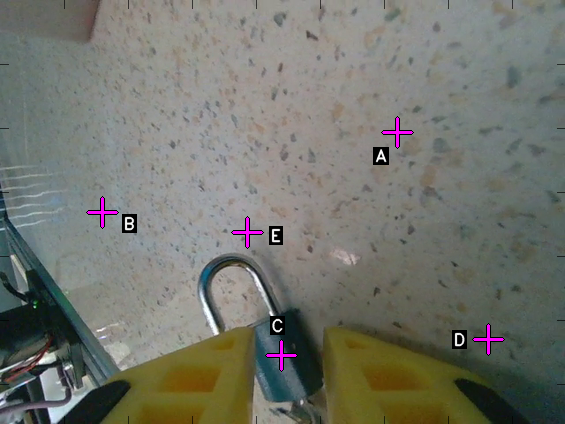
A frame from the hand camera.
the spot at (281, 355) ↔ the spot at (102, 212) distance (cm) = 17.1
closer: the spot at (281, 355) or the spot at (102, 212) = spot at (281, 355)
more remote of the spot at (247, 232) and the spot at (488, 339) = spot at (247, 232)
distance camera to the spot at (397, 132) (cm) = 7.3
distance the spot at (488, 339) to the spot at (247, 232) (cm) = 7.4
